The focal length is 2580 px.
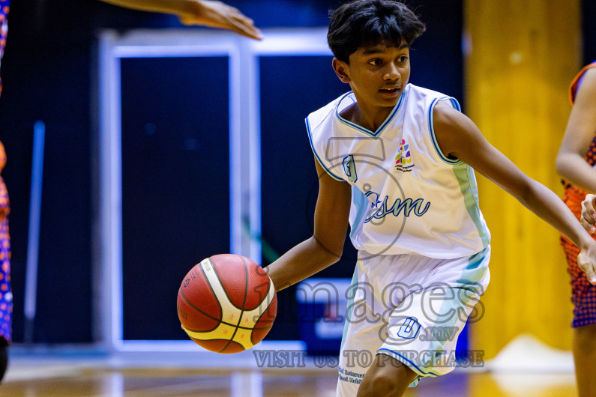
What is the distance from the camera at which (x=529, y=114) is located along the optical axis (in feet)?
69.8

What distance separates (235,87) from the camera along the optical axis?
948 inches

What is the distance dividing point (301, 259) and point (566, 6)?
543 inches

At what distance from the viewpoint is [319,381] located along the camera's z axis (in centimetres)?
1929

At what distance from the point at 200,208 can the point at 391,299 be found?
17.1 meters

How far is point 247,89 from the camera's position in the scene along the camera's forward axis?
2403cm

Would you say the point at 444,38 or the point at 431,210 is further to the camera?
the point at 444,38

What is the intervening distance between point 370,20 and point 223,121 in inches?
674

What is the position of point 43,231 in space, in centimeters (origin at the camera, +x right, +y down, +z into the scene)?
(-244, 31, 2479)

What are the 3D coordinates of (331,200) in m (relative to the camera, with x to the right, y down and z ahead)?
(0.10, 0.01, 7.92)

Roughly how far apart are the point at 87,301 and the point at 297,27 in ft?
11.2

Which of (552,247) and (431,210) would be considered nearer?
(431,210)

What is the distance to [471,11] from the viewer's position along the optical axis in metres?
21.5

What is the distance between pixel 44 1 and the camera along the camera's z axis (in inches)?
965

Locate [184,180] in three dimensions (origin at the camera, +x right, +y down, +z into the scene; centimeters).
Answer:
(-106, -17, 2413)

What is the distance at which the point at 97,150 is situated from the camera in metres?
24.6

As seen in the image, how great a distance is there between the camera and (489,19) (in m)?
21.4

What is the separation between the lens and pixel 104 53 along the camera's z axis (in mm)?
24578

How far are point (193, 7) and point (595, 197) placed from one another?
8.79 ft

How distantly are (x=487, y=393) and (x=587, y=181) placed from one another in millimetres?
8323

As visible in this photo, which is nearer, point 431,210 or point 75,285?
point 431,210
